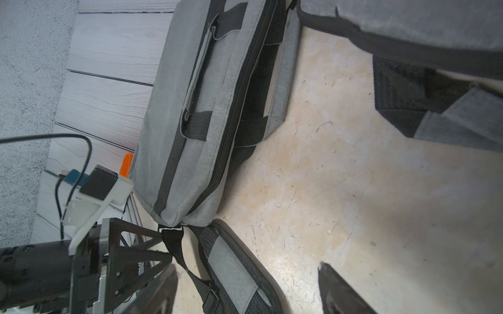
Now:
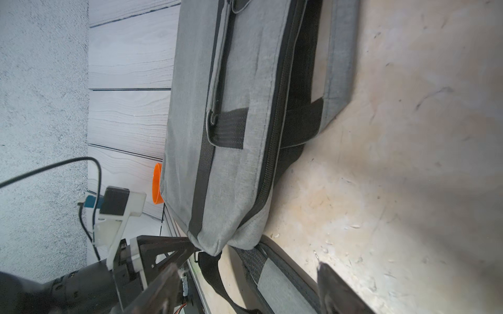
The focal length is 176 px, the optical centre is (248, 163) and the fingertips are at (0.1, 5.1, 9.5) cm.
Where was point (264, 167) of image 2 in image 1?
[219, 155]
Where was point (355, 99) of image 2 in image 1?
[288, 120]
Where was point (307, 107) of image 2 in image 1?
[259, 120]
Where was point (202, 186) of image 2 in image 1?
[171, 171]
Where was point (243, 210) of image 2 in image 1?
[200, 186]
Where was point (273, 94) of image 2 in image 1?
[231, 104]
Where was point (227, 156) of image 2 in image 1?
[194, 146]
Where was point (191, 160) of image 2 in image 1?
[164, 150]
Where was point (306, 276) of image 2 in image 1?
[244, 246]
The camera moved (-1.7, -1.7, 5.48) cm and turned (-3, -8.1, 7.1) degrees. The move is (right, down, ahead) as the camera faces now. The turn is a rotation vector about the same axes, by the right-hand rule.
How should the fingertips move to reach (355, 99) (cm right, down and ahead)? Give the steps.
Match in image 1: (288, 120)
Lens distortion: small
Without the rotation = (288, 120) rotated by (3, 8.1, -7.1) degrees = (309, 102)
Shift in x = 309 - 355 = -46 px
Pixels from centre = 309 - 248 = 61 px
Depth = (focal length * move right - pixels from centre * move ahead) / shift = (176 * (-1.7) - 61 * 5.48) / (-46) = (-299.2 - 334.28) / (-46) = -633.48 / (-46) = 13.8 cm
Right of the camera ≈ 8.4 cm
Down from the camera ≈ -4.7 cm
Offset = (right, down, depth) - fingertips = (8.4, -4.7, 13.8) - (0.1, 5.1, 9.5) = (8.3, -9.8, 4.3) cm
Between the fingers? no
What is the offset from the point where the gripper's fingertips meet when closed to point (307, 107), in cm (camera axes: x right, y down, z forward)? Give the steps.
Match in image 1: (259, 120)
Lens distortion: small
Without the rotation = (259, 120) rotated by (3, 8.1, -7.1) degrees = (278, 107)
Shift in x = 278 - 307 = -29 px
Pixels from centre = 278 - 248 = 30 px
Depth = (focal length * move right - pixels from centre * move ahead) / shift = (176 * (-1.7) - 30 * 5.48) / (-29) = (-299.2 - 164.4) / (-29) = -463.6 / (-29) = 16.0 cm
Right of the camera ≈ 5.3 cm
Down from the camera ≈ -4.8 cm
Offset = (right, down, depth) - fingertips = (5.3, -4.8, 16.0) - (0.1, 5.1, 9.5) = (5.2, -9.9, 6.5) cm
Between the fingers? no
